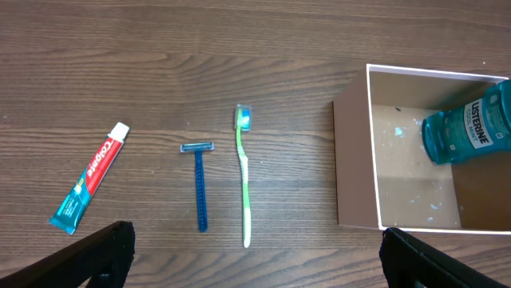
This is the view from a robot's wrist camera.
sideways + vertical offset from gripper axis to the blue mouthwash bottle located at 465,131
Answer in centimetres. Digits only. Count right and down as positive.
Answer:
(+26.6, +5.6)
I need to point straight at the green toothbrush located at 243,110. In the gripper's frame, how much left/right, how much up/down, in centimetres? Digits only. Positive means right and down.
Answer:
(-1.8, +4.7)
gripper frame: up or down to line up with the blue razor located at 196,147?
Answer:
down
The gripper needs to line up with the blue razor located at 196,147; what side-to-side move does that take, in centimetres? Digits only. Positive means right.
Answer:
-7.9
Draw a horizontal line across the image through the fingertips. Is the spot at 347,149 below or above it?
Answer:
Above.
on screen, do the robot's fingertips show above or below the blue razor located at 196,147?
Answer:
Below.
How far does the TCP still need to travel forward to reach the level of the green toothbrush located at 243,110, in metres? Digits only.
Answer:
0.281
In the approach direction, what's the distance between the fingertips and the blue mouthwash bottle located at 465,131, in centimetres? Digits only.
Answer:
23.0
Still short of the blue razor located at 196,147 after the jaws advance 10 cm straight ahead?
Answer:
Yes.
